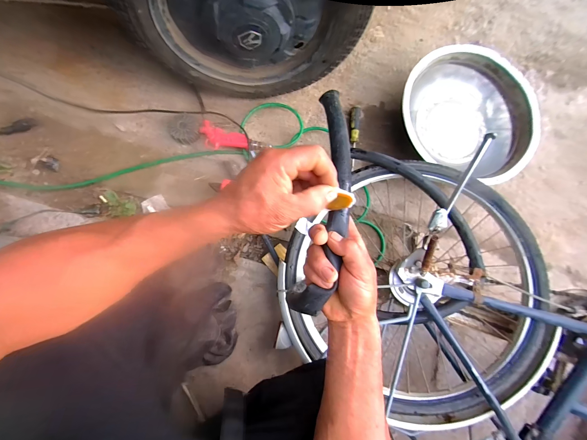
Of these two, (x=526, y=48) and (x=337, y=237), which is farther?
(x=526, y=48)

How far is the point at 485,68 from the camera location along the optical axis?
72.8cm

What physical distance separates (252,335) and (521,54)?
3.971 feet

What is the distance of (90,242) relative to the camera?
8.76 inches

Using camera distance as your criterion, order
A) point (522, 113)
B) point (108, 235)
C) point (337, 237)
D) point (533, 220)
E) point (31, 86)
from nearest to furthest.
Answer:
point (108, 235) → point (337, 237) → point (31, 86) → point (522, 113) → point (533, 220)

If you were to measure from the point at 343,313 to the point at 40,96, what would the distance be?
872mm

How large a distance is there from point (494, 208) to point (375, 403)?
50.9cm

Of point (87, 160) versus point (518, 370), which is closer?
point (518, 370)

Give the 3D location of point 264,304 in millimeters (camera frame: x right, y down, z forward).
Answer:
(-73, 216, 633)

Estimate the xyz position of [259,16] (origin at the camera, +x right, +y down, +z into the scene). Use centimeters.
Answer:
(-5.7, -34.5, 42.1)

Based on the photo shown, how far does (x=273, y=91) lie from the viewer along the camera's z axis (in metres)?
0.68

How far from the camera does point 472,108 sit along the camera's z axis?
696mm

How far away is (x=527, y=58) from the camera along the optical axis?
2.710 ft

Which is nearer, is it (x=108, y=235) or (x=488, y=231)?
(x=108, y=235)

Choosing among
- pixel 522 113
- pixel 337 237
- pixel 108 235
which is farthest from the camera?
pixel 522 113

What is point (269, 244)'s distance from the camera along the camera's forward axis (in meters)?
0.64

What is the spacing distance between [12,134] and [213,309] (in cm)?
65.5

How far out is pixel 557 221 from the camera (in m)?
0.75

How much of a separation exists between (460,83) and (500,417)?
2.623ft

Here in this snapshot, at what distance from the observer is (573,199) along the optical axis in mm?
761

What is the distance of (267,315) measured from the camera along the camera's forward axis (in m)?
0.63

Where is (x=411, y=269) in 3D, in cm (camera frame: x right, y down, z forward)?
(23.9, 10.0, 50.4)

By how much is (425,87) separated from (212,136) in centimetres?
61.0
